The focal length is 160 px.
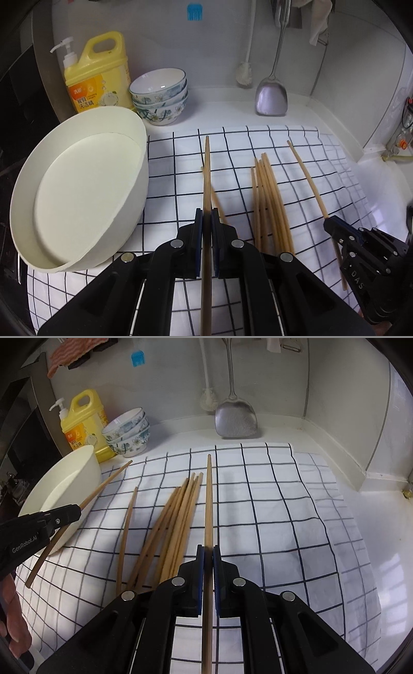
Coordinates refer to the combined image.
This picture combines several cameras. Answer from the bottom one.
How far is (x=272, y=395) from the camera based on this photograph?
30.8 cm

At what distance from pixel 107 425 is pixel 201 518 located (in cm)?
35.8

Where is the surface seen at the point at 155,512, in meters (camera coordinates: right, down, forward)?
(-0.076, -0.003, 0.222)

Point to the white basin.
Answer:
[75, 474]

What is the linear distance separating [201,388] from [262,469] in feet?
0.87

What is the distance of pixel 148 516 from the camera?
0.719 ft

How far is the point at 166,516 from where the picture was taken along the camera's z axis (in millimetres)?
212

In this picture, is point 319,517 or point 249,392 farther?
point 249,392

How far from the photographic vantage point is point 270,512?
0.20 m

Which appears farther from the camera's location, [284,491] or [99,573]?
[284,491]

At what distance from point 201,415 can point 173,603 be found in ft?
1.39

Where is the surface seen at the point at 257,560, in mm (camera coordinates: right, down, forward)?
(55, 50, 163)

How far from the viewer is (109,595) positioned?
15.0 cm

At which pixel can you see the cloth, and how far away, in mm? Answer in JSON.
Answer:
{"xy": [271, 498], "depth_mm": 212}

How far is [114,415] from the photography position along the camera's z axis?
331 millimetres

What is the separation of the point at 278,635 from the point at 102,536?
0.816 feet

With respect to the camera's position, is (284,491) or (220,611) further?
(284,491)

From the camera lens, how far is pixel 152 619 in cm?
4.9

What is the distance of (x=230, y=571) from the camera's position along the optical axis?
88 mm
